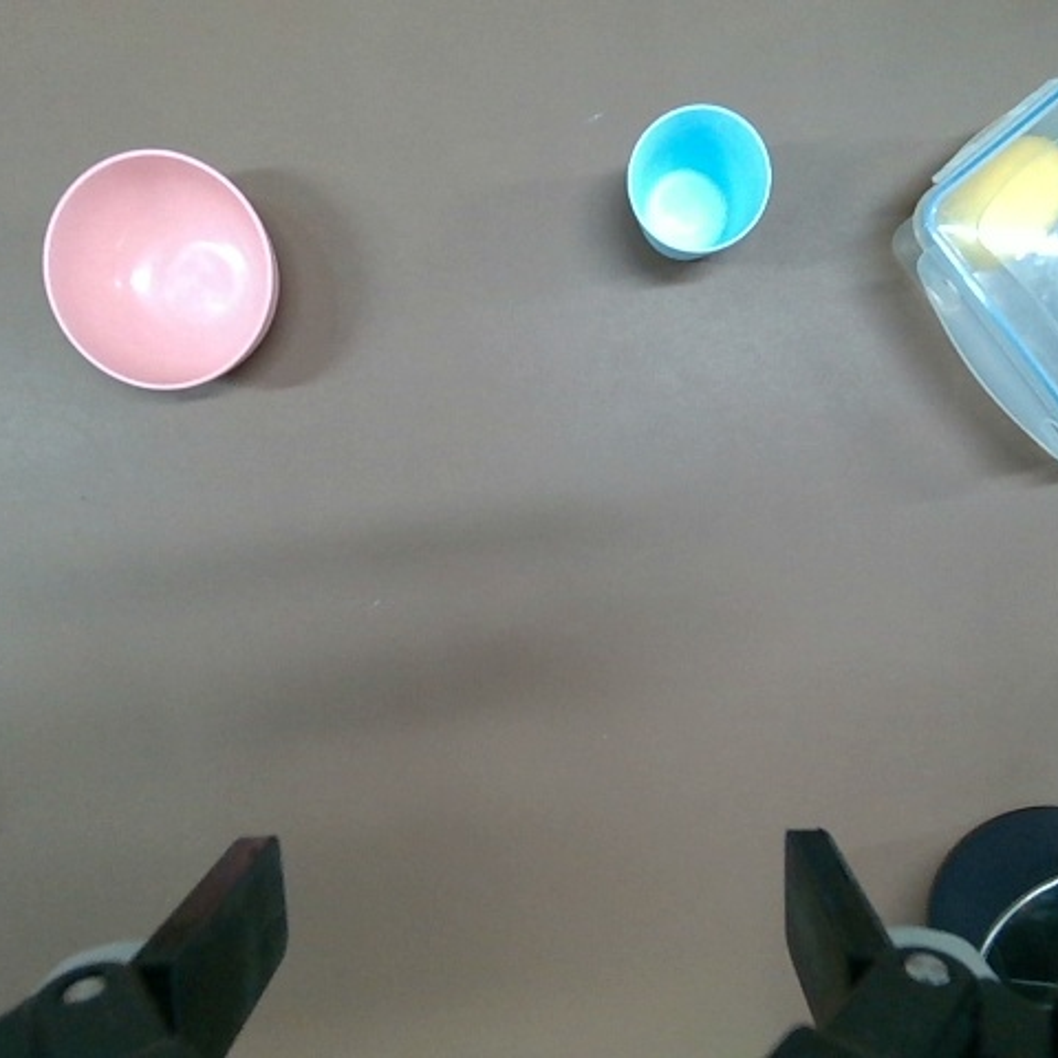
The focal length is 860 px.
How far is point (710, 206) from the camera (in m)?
0.525
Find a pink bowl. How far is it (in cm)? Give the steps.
Position in the image: (159, 258)
Edge pixels: (58, 320), (259, 219)
Size in the image = sqrt((259 - 58)**2 + (320 - 219)**2) = 225 px
True size ~ 13.2 cm
Depth = focal length * true size / size in the image = 860 * 13.2 / 225 = 50.5 cm
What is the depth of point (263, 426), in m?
0.551
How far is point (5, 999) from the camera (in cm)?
61.1
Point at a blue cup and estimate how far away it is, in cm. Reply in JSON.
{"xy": [699, 166], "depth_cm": 51.3}
